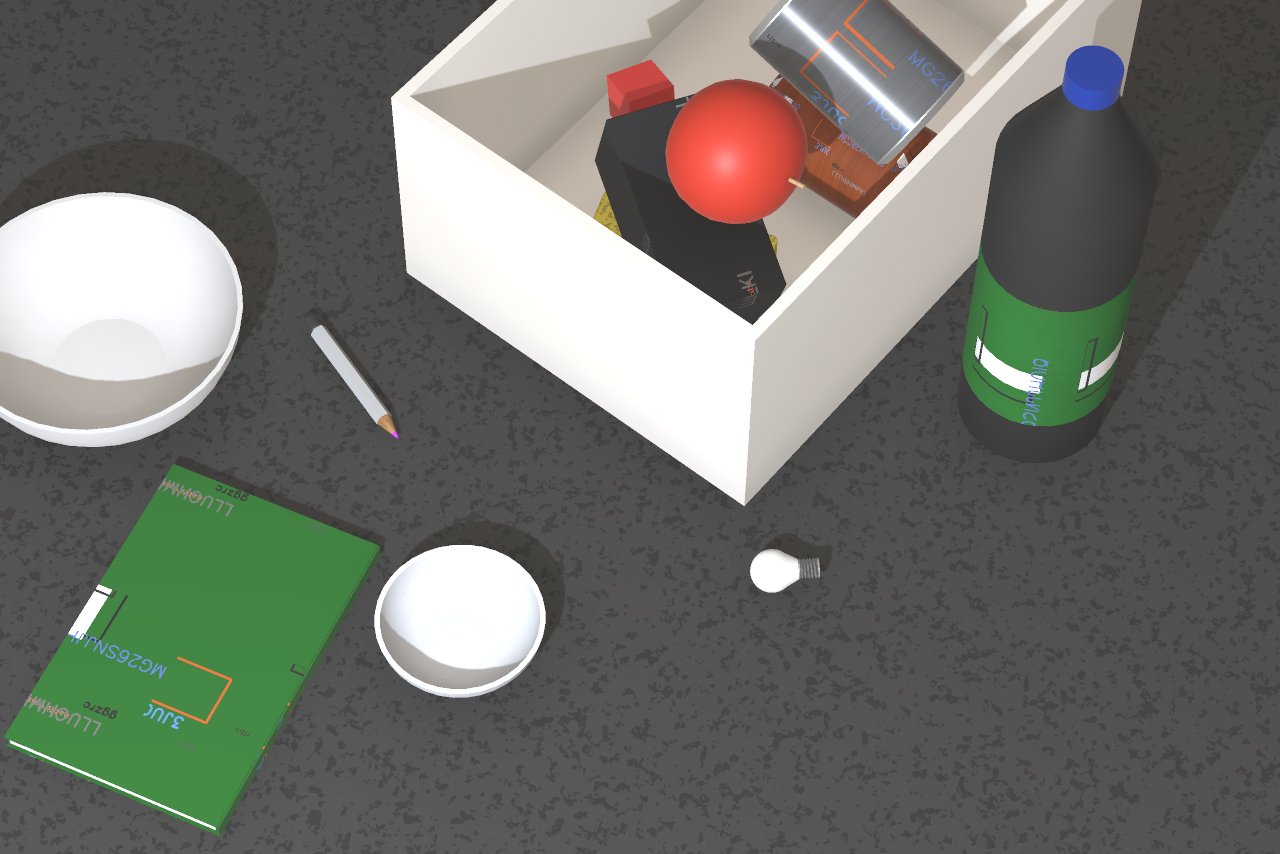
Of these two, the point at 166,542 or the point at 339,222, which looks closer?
the point at 166,542

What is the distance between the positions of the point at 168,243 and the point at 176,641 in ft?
0.85

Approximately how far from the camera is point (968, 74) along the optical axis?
82.58 inches

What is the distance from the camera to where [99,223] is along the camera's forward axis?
1982 millimetres

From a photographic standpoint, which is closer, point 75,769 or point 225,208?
point 75,769

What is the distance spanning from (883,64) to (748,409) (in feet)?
0.73

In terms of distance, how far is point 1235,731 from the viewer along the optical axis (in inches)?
72.89

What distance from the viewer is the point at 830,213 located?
203.8 cm

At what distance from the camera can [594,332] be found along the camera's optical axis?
74.97 inches

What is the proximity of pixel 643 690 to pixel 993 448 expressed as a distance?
0.26 metres

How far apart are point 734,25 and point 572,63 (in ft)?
0.47

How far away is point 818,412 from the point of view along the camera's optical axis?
6.373 feet

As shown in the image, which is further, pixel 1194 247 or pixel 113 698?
pixel 1194 247

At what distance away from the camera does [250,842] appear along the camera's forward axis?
181.1 cm

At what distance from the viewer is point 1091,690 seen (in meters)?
1.86

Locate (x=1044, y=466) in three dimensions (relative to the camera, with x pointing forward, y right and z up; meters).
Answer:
(1.944, 0.236, -0.023)

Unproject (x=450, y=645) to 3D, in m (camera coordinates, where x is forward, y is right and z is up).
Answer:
(1.873, -0.106, -0.123)

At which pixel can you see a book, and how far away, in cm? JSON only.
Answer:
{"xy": [194, 649], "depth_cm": 186.2}

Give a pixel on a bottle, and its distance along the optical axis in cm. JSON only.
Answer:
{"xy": [1057, 265], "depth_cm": 178.0}
